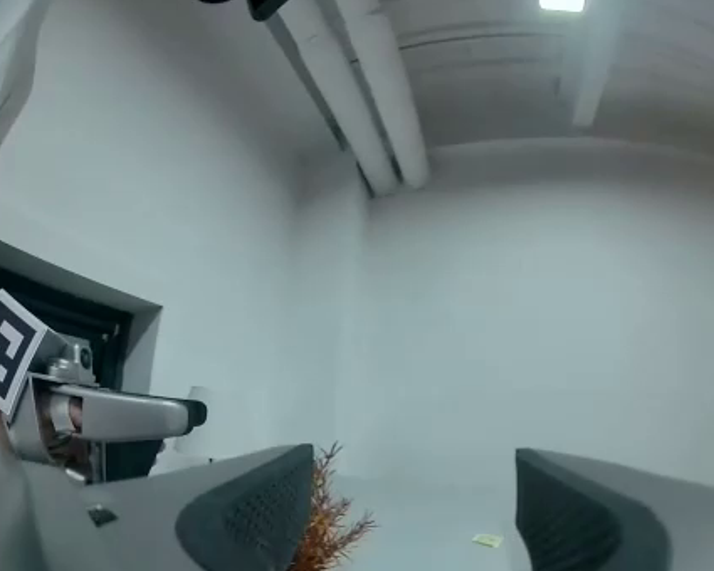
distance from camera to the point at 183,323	0.87 m.
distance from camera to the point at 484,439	0.87 m.
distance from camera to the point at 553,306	0.94 m.
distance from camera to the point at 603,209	0.97 m.
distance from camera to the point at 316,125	1.47 m.
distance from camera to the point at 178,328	0.85 m.
